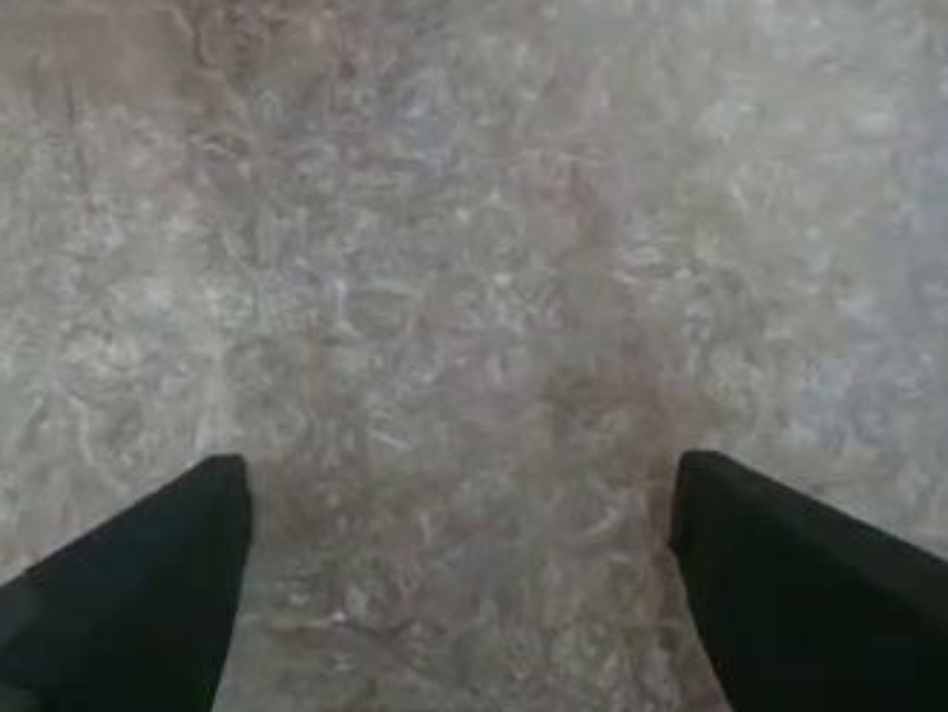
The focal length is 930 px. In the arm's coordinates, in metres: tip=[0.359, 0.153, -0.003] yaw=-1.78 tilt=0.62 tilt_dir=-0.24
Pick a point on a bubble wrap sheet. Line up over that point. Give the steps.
Bubble wrap sheet: pixel (458, 156)
Where the gripper would land: (452, 488)
Gap right in the image: about 0.002 m
Gap up in the image: about 0.044 m
Image right, in the arm's axes = (cos(yaw), sin(yaw)) = (cos(-1.78), sin(-1.78)) = (-0.208, -0.978)
Image up, in the arm's axes = (-sin(yaw), cos(yaw)) = (0.978, -0.208)
Move = gap right * image right + gap up * image up = 0.002 * (-0.208, -0.978) + 0.044 * (0.978, -0.208) = (0.043, -0.011) m
Goal = tip + move = (0.359, 0.153) + (0.043, -0.011) = (0.402, 0.142) m
Length of the move = sqrt(0.043^2 + (-0.011)^2) = 0.044 m
Already lined up (within 0.02 m)? 0.044 >= 0.02, so no
